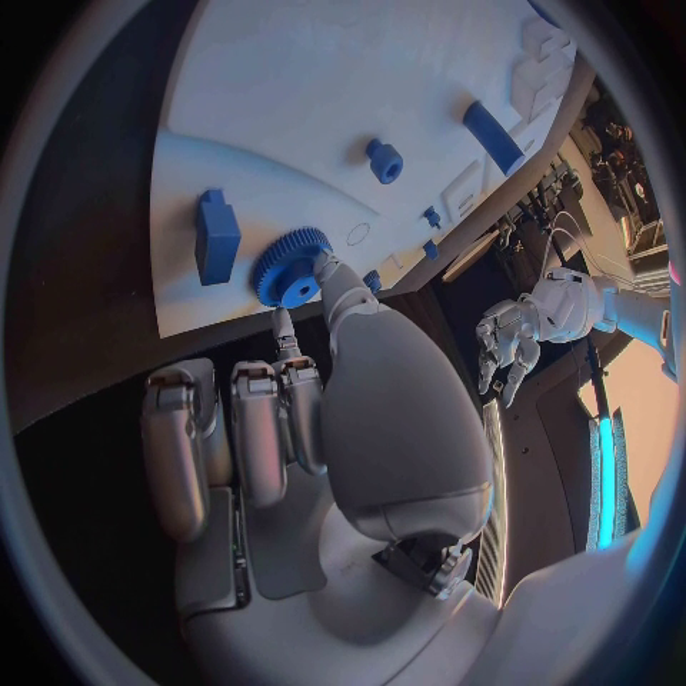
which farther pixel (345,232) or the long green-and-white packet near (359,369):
Long green-and-white packet not visible.
pixel (177,273) camera range:
7.6cm.
estimated depth of the blue block near (217,236):
5.3cm.
